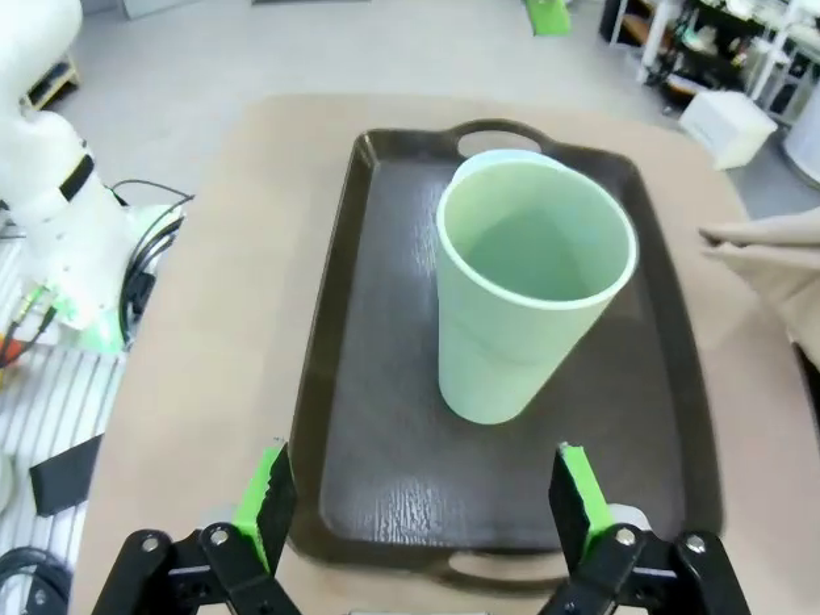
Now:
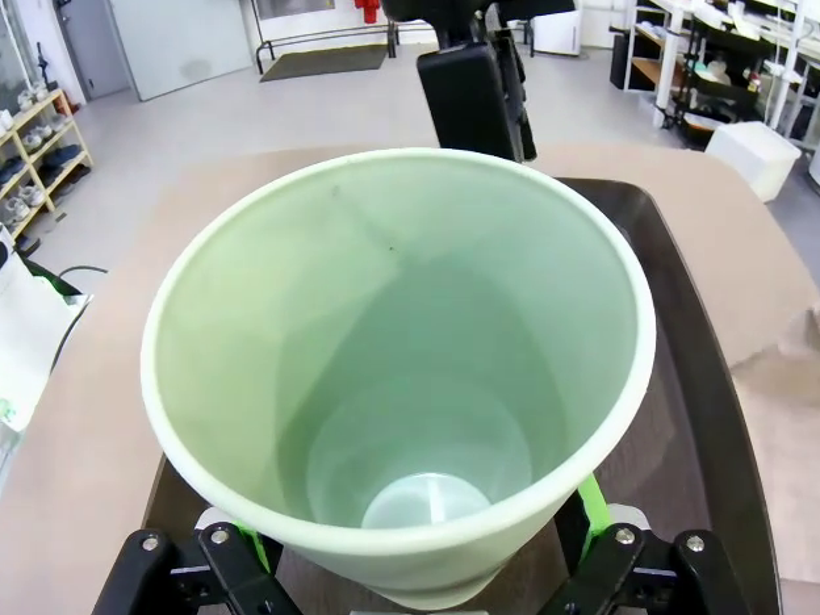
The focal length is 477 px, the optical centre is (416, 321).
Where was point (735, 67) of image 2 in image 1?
[724, 37]
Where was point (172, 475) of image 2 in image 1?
[320, 334]
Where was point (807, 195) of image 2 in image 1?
[778, 165]
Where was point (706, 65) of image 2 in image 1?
[696, 31]
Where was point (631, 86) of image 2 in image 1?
[619, 41]
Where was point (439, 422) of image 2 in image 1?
[520, 293]
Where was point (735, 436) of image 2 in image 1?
[682, 329]
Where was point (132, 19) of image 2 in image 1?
out of view
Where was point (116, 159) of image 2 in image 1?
[109, 77]
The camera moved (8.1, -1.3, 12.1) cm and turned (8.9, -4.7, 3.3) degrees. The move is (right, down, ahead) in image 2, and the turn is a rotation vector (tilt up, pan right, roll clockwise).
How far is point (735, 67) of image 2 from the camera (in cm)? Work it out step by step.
Match in image 1: (724, 37)
Lens distortion: too large to triangulate
Depth ≈ 181.7 cm
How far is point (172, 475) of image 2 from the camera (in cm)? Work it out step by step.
Match in image 1: (320, 334)
Lens distortion: too large to triangulate
Depth ≈ 20.3 cm
